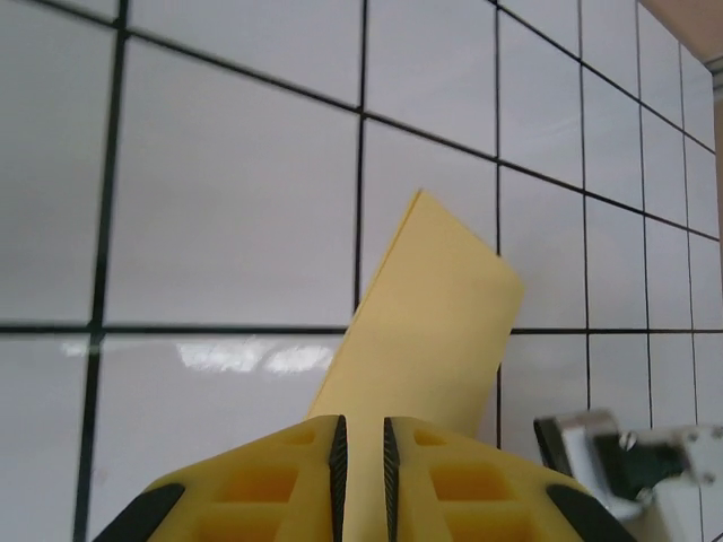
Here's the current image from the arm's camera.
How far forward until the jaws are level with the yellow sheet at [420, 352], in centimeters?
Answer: About 11.0 cm, forward only.
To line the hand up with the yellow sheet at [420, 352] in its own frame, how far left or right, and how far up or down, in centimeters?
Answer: Shift 2.8 cm right and 5.9 cm down.
